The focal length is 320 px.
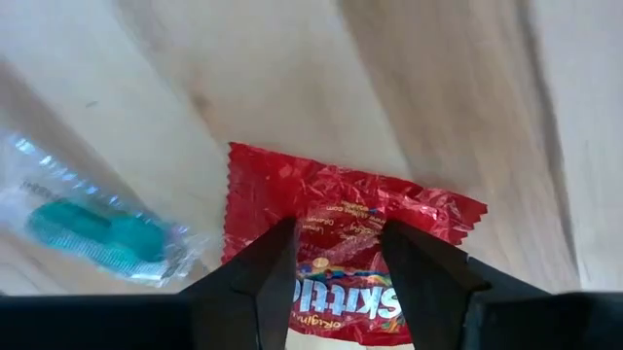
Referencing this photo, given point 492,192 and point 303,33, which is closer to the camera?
point 303,33

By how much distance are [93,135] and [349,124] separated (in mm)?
68

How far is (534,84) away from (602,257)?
0.073 m

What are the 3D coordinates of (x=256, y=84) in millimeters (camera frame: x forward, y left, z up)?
(74, 14, 21)

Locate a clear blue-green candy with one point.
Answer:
(92, 233)

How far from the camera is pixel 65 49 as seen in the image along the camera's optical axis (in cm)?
7.1

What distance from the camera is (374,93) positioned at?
74 mm

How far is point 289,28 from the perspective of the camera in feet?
0.221

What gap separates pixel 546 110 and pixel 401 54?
4.0cm

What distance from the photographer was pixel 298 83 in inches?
2.88

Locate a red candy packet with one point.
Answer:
(340,219)

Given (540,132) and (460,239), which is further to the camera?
(460,239)

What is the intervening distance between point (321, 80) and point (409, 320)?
6.9cm

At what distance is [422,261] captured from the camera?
78mm

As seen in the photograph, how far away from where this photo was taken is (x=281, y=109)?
77mm

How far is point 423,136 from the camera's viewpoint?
0.079 meters

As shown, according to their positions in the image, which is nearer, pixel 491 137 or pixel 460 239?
pixel 491 137

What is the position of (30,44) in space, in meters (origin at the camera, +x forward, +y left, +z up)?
(0.071, 0.065, 0.030)

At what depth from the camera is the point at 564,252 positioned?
102 millimetres
